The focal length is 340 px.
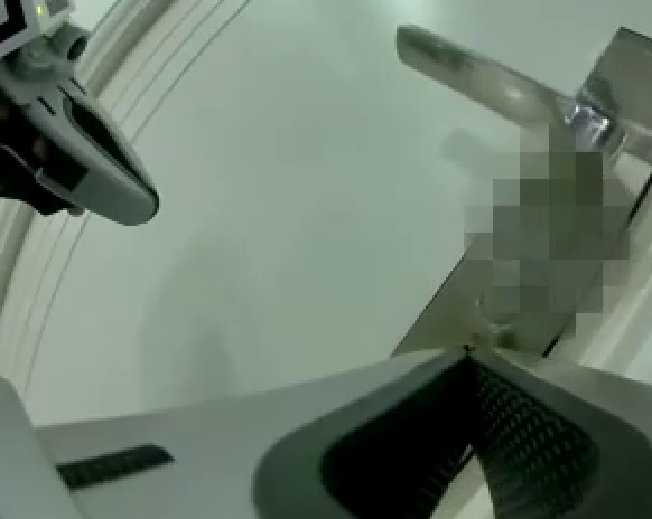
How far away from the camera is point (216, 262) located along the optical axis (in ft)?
0.99

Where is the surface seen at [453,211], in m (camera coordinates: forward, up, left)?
(0.194, 0.028, -0.076)

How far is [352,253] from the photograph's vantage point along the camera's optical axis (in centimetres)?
23.0

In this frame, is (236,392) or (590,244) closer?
(590,244)

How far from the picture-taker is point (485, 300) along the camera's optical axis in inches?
6.64

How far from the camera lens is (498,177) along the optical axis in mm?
181

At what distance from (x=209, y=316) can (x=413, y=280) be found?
0.18 metres

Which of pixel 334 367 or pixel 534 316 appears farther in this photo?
pixel 334 367

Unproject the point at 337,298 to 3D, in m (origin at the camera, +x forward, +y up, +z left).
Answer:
(0.231, -0.025, -0.007)

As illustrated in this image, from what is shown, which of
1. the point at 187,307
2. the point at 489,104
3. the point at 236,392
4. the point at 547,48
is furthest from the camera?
the point at 187,307

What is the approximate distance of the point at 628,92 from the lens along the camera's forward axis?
13.4cm

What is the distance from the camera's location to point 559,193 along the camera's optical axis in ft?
0.51

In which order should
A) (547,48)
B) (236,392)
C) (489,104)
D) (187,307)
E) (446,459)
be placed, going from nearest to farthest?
(446,459) < (489,104) < (547,48) < (236,392) < (187,307)

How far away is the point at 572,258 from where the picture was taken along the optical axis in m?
0.15

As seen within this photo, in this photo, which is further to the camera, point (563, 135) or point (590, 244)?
point (590, 244)

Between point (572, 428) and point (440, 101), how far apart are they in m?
0.22

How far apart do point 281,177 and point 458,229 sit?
153 millimetres

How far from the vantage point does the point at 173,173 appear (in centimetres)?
37.3

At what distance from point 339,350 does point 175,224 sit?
0.708 ft

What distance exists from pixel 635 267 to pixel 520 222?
2.69 inches

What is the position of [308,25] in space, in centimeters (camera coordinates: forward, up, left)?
(31.6, 23.7, 3.6)

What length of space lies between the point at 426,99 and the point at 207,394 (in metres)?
0.28

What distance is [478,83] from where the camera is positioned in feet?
0.43
